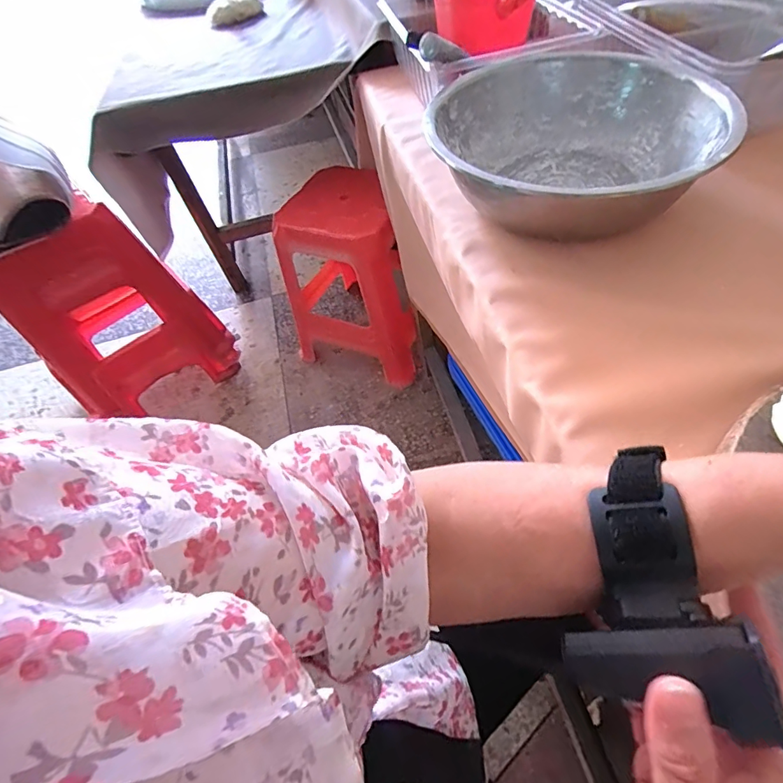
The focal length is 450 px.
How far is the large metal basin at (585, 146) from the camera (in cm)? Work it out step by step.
Opposite edges: (423, 134), (746, 134)
True size ~ 41.0 cm
Size in pixels = 746 - 423 = 323 px
Distance = focal length * true size / size in pixels = 450 * 41.0 / 323 = 57.1 cm
